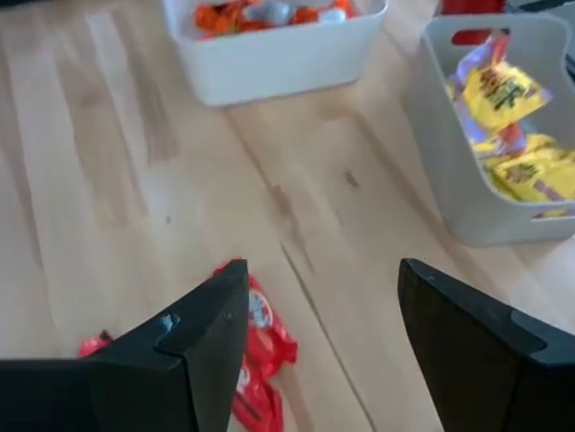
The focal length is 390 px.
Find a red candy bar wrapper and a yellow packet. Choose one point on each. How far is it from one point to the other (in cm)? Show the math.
Red candy bar wrapper: pixel (258, 409), depth ≈ 24.5 cm
Yellow packet: pixel (503, 95), depth ≈ 32.5 cm
Difference in the image plane ≈ 29.8 cm
Depth difference = 32.5 - 24.5 = 8.0 cm
Distance = √(difference in the image plane² + depth difference²) = √(29.8² + 8.0²) = 30.9 cm
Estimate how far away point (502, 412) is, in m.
0.07
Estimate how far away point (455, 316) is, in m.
0.08
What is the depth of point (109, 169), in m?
0.34
